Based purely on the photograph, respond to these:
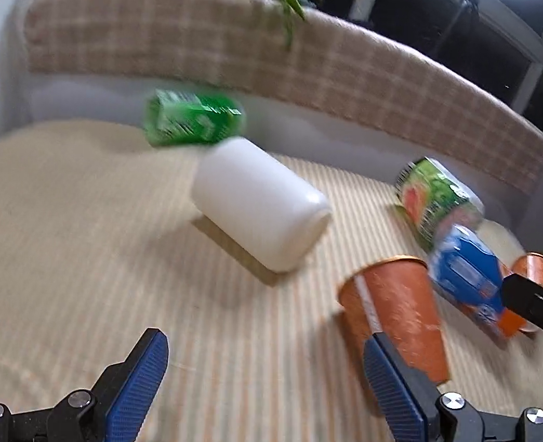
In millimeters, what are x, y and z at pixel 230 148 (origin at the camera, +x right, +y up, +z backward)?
(-31, 57, -244)

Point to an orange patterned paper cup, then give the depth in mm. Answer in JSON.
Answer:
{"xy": [396, 314], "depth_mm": 180}

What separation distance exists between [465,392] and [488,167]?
1.421 ft

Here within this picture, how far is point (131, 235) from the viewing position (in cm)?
24.1

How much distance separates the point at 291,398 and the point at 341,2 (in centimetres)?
121.6

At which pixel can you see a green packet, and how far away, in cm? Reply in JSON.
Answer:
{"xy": [194, 118], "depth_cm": 35.4}

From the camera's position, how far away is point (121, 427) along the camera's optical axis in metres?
0.06

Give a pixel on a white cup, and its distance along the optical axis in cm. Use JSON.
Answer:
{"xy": [261, 204], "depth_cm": 22.1}

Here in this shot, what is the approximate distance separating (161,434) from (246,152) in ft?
0.66

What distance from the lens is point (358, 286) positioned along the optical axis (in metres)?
0.20

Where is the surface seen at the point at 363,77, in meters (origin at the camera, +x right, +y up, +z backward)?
(0.125, 0.196, -0.394)

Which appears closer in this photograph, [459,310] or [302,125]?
[459,310]

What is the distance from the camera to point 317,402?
6.93 inches

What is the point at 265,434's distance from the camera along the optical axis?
152mm

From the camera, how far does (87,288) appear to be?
19.1 cm

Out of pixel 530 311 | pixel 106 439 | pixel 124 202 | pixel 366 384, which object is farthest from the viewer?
pixel 124 202

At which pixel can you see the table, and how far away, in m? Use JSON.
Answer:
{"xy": [27, 287], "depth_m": 0.173}

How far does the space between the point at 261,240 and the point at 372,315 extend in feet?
0.30

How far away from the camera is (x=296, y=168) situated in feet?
1.32

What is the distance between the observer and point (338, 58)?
0.38 m

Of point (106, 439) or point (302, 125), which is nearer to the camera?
point (106, 439)
